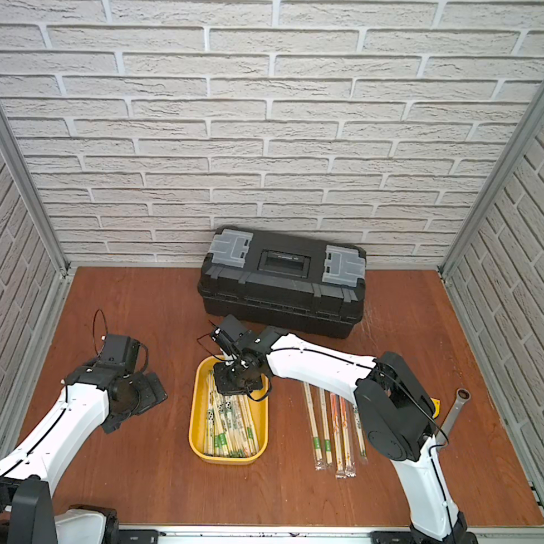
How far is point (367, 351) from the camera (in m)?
1.048
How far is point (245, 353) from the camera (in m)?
0.708
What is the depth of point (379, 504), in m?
0.820
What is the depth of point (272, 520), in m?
0.800
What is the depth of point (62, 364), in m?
1.020
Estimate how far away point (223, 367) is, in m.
0.855
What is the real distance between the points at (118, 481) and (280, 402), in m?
0.393
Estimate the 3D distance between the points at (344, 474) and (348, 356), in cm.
37.6
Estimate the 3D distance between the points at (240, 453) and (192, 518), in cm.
15.6
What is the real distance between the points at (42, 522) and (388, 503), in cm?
67.4
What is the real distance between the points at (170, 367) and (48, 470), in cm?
56.7
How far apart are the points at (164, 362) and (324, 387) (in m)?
0.519
